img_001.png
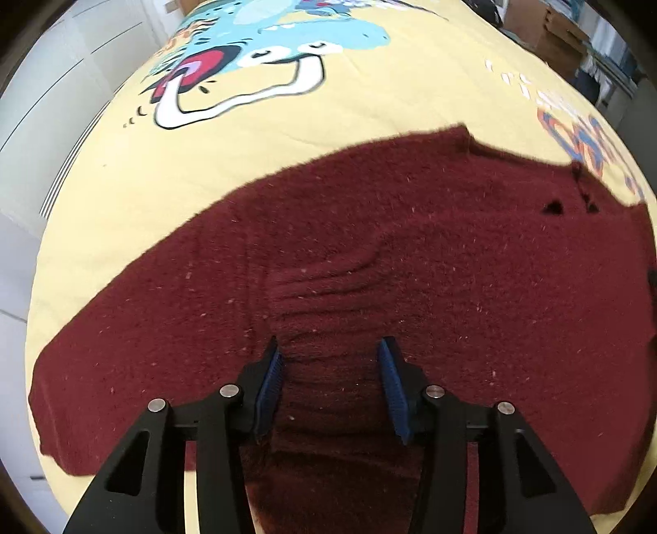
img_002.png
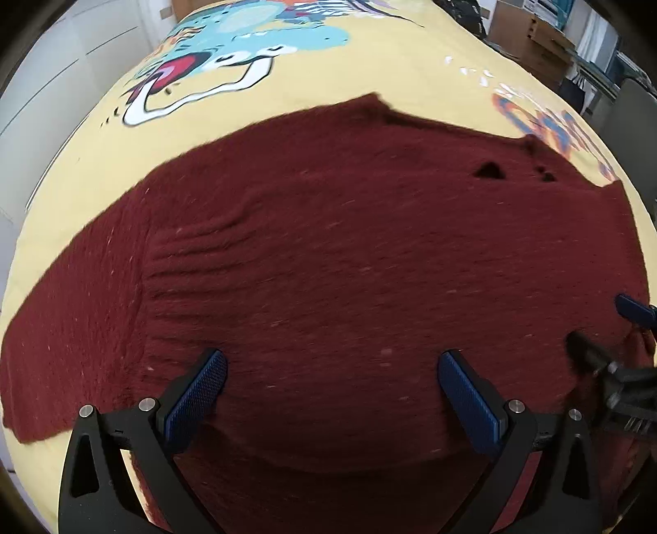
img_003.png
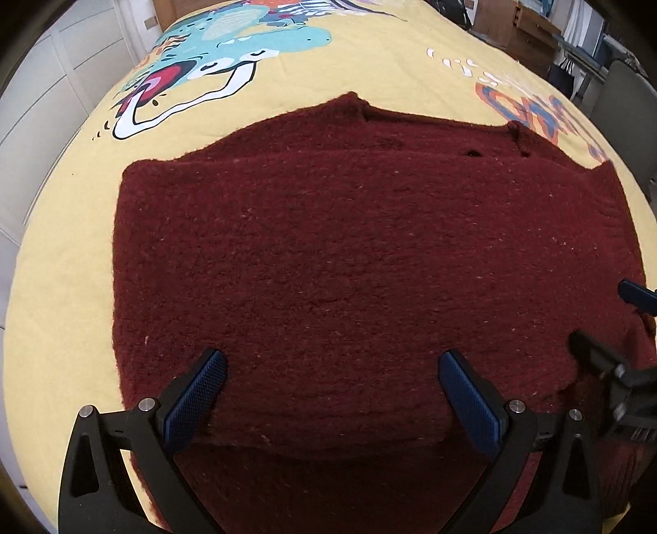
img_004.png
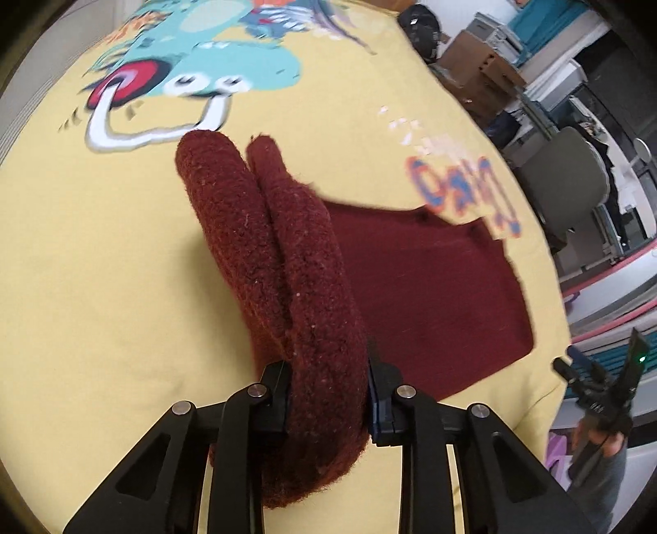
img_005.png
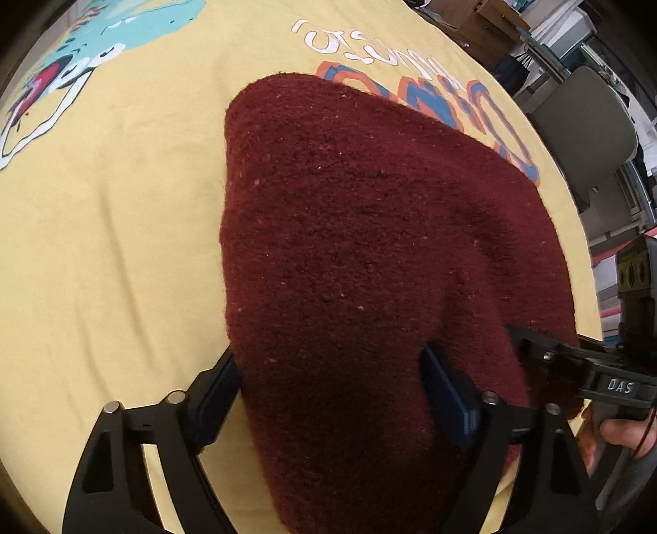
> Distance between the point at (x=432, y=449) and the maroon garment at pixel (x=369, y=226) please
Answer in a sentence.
It comes to 9.9 centimetres.
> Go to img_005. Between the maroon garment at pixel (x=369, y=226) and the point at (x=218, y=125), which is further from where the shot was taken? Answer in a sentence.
My answer is the point at (x=218, y=125).
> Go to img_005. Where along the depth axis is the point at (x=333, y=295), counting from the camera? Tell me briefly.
Somewhere near 9.2 centimetres.
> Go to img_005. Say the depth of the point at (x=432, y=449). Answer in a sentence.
I'd say 8.3 centimetres.
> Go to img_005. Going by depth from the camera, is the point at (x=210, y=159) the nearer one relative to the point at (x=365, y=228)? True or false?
false
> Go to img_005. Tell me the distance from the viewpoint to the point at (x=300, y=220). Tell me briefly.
9.6 centimetres.
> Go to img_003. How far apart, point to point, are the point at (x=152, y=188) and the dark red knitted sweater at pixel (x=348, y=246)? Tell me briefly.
Best guess: 13.3 centimetres.
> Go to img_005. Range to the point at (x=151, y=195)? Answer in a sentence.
It's 12.5 centimetres away.
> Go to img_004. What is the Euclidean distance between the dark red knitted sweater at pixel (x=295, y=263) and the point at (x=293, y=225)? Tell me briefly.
~1.5 centimetres
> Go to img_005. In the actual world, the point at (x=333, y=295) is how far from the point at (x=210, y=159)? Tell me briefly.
Estimated: 12.5 centimetres.
